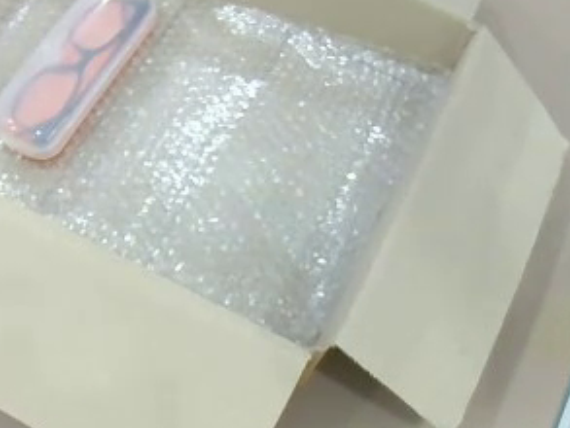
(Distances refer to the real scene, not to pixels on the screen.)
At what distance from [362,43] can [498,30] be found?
0.465 feet

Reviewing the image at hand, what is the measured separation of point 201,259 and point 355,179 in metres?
0.123

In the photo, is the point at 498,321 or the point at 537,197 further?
the point at 537,197

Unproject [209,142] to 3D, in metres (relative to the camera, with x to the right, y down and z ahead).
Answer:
(-0.055, -0.052, 0.510)

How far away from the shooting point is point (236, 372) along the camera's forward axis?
0.369 m

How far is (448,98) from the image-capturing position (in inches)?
16.68

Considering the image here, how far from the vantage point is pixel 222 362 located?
37.0 cm

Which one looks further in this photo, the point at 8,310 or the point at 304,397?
the point at 304,397

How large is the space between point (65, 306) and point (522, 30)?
1.466 ft

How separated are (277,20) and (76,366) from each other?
308mm

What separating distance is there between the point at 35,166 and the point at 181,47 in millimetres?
147

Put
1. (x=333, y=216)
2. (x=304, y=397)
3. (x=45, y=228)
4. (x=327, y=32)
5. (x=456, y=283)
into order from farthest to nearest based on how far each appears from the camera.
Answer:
(x=327, y=32) → (x=333, y=216) → (x=304, y=397) → (x=456, y=283) → (x=45, y=228)

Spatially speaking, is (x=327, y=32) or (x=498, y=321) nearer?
(x=498, y=321)

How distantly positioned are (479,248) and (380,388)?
0.378 ft

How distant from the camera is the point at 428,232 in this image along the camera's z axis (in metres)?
0.401

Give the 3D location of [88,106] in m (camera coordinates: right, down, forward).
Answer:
(-0.141, -0.080, 0.495)

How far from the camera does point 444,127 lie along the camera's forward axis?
16.40 inches

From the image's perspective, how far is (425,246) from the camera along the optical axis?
39.8 centimetres

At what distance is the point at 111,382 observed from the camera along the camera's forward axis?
38.6 centimetres

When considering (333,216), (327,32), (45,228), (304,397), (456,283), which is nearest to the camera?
(45,228)

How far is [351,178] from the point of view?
0.503 m

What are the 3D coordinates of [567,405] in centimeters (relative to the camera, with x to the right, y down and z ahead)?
(26.8, 17.3, 60.9)

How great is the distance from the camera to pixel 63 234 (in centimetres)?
37.8
